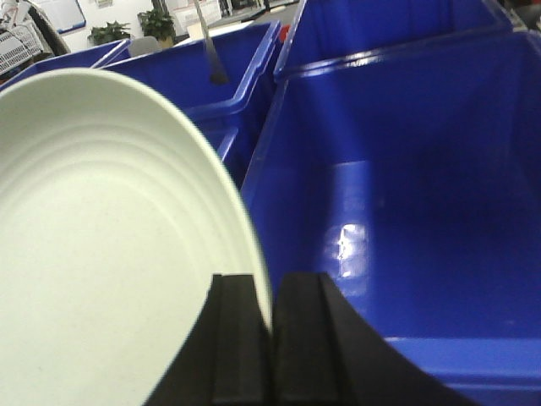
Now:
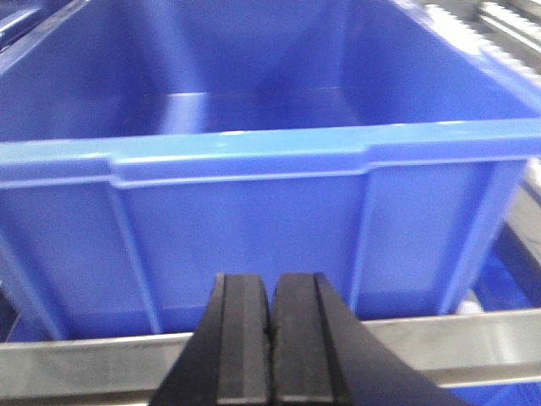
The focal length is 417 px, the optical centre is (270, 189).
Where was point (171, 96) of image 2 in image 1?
[337, 167]
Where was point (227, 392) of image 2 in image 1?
on the gripper
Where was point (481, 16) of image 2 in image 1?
out of view
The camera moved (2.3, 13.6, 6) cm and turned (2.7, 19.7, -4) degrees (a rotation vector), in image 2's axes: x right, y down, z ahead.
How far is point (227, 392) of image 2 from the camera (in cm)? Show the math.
Match in image 1: it moves with the camera, so can't triangulate
Depth ≈ 6.9 cm
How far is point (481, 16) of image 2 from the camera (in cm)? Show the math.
Match in image 1: out of view, so can't triangulate
Depth ≈ 90.7 cm
